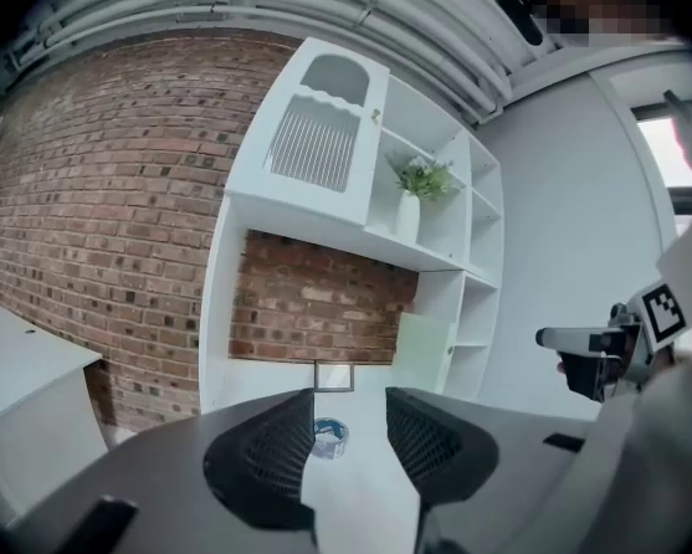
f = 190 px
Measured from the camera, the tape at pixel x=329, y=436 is three hundred seventy-four millimetres away.
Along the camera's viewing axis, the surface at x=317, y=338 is seven hundred nineteen millimetres out.
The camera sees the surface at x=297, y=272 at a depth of six hundred ninety-six millimetres.
